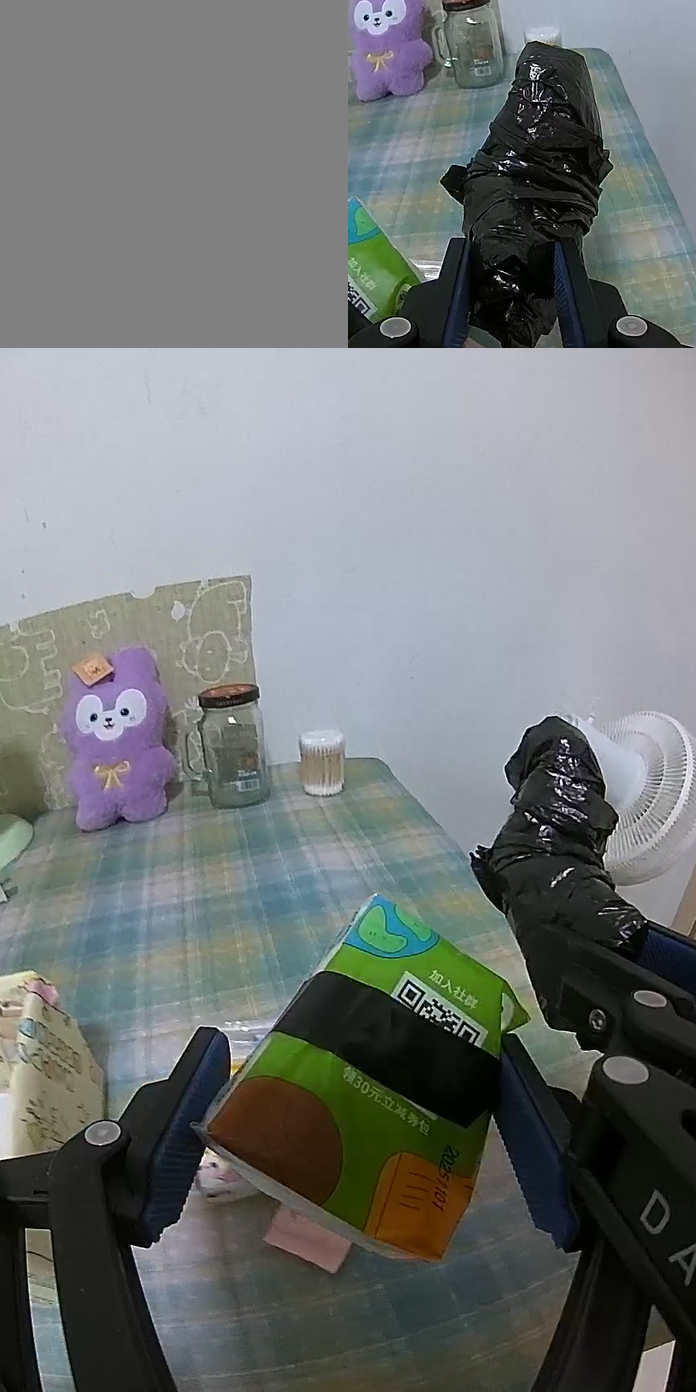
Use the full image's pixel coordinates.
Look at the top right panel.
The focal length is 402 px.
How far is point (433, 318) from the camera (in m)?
0.082
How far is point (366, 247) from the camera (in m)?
0.122
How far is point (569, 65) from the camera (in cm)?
13.4
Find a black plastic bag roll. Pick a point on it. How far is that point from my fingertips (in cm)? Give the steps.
Where the fingertips would meet: pixel (514, 260), depth: about 12.9 cm
Black plastic bag roll: pixel (540, 171), depth: about 12.8 cm
Ahead = object depth - fingertip depth = 12.8 - 12.9 = -0.1 cm
Right of the fingertips: about 0.8 cm
Down from the fingertips: about -3.0 cm
Total distance = sqrt(ahead^2 + right^2 + down^2) = sqrt((-0.1)^2 + 0.8^2 + (-3.0)^2) = 3.1 cm
